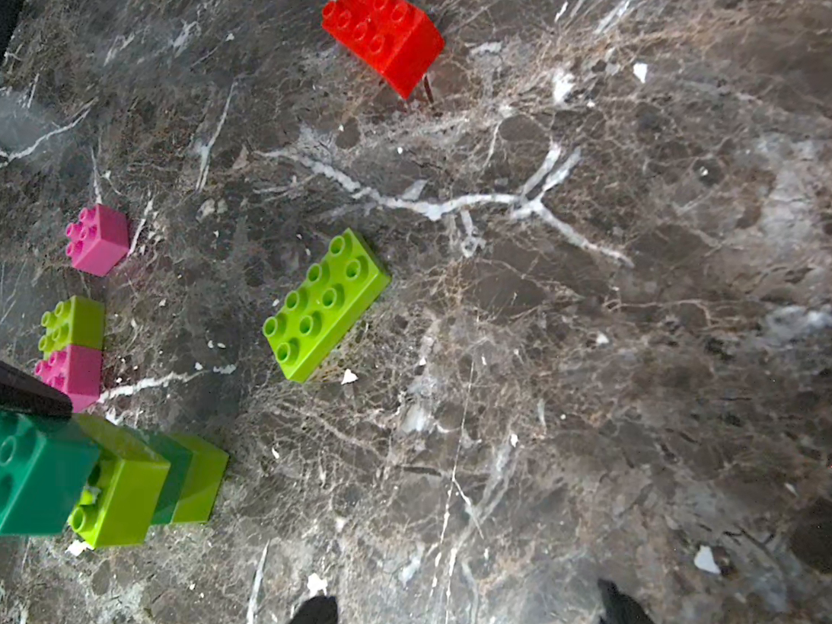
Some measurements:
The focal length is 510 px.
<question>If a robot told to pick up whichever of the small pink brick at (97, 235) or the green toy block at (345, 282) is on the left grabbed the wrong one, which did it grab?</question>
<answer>The green toy block</answer>
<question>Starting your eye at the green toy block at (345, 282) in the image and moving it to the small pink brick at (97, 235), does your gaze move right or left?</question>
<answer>Left</answer>
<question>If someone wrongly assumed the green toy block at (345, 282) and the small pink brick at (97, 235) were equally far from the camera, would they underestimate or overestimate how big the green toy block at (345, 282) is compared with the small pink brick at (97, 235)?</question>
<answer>Overestimate</answer>
